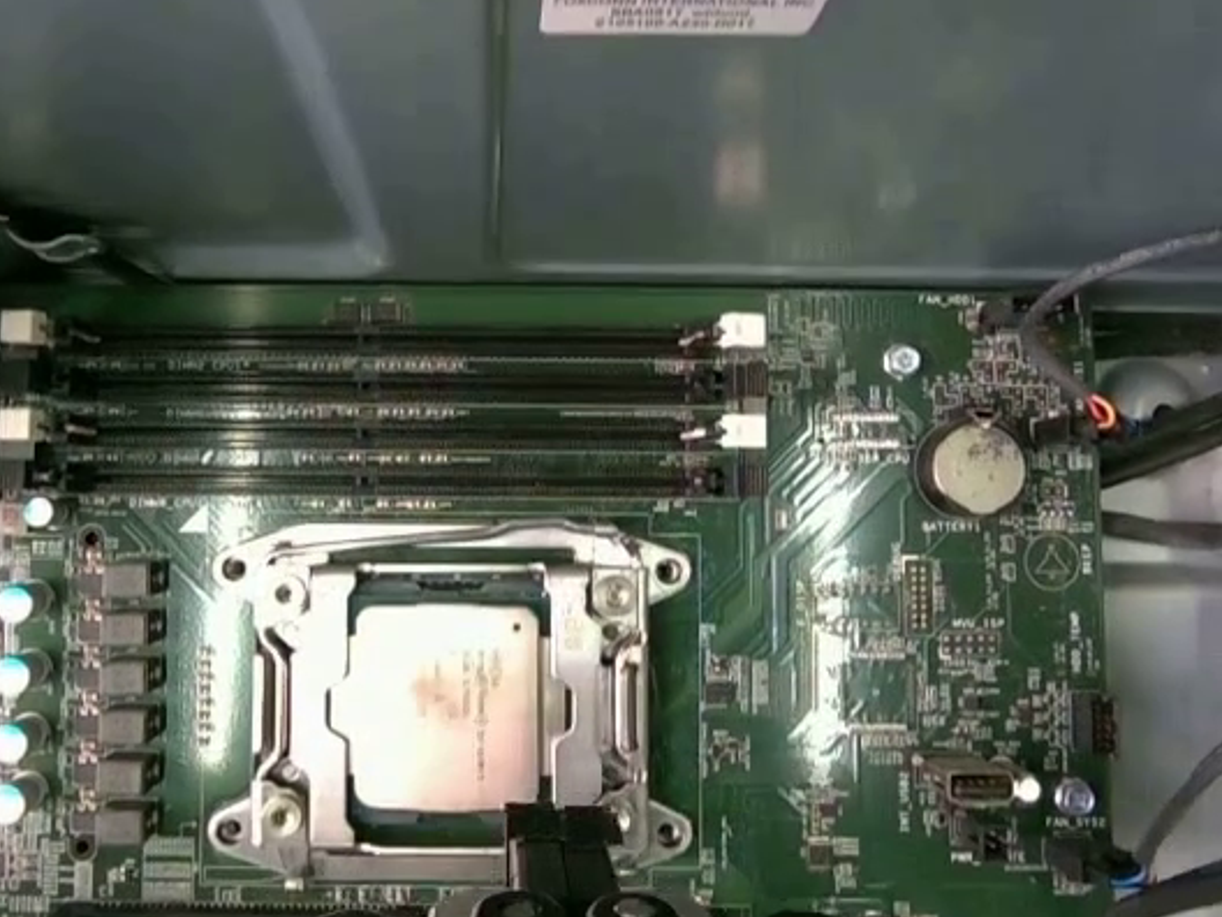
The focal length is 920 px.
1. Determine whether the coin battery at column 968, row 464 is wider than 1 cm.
Yes.
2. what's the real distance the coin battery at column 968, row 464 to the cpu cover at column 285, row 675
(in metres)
About 0.152 m.
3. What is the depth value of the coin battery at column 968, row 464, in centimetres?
About 19.5 cm.
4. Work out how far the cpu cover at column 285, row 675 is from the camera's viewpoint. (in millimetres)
About 193 mm.
